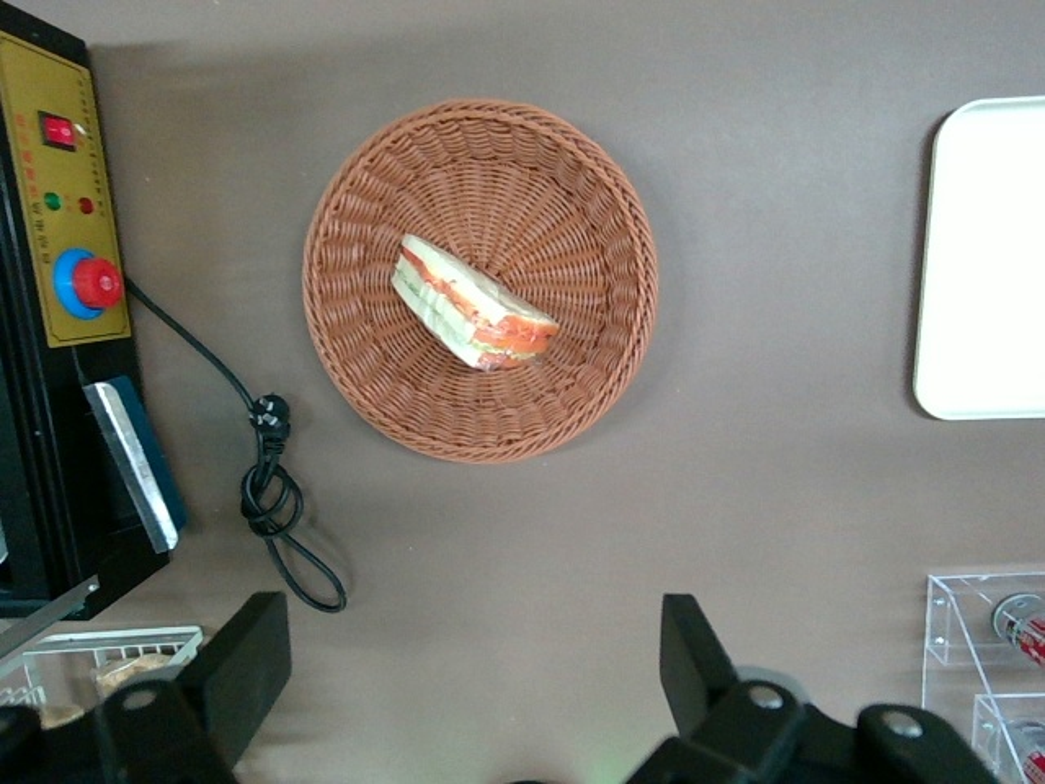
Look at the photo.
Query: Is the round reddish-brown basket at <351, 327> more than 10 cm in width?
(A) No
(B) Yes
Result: (B)
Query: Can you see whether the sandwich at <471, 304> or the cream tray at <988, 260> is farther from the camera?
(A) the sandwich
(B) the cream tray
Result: (B)
